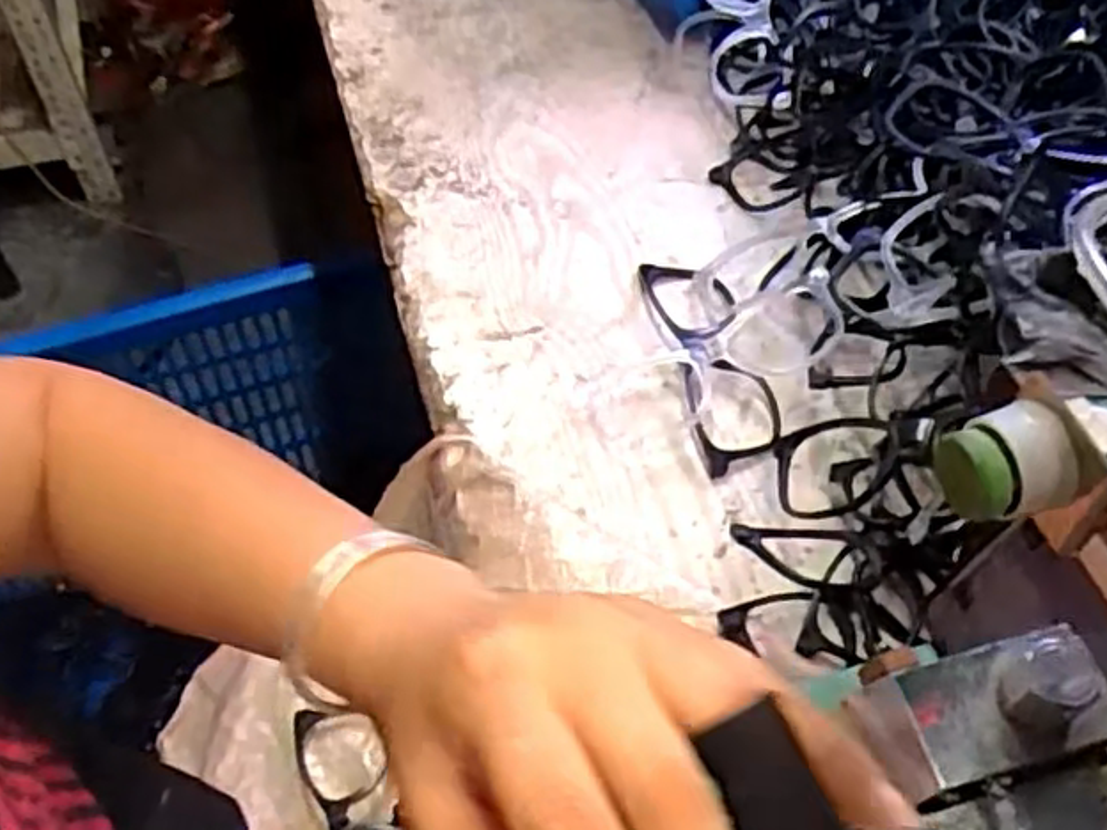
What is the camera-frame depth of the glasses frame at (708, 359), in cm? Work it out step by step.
Opposite edges: (642, 264), (721, 478)
Physical size across the line of sight ≈ 12.1 cm
Apparent size = √((721 − 642)² + (478 − 264)²) = 228 px
Focal length ≈ 1080 px
Distance = focal length × physical size / apparent size = 1080 × 12.1 / 228 = 57.3 cm
